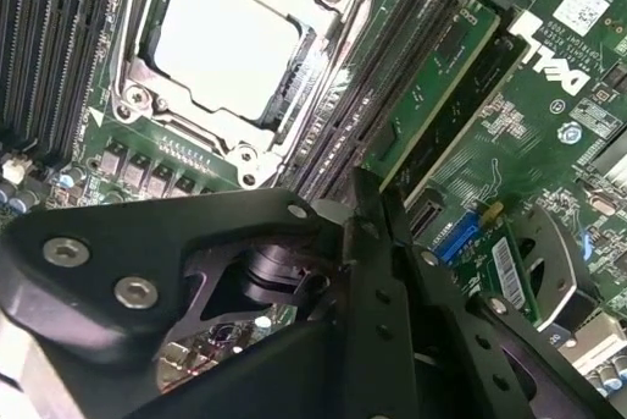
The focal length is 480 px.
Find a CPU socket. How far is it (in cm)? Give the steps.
Pixel: (240, 26)
Endpoints: (120, 35), (338, 69)
Size in pixels = √((338 - 120)² + (69 - 35)²) = 221 px
Actual size ≈ 7.9 cm
Depth = focal length · actual size / size in pixels = 480 · 7.9 / 221 = 17.2 cm
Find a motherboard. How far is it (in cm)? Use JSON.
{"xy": [527, 83], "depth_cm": 16.7}
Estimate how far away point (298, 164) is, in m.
0.194
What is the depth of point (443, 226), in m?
0.203
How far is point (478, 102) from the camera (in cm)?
14.3
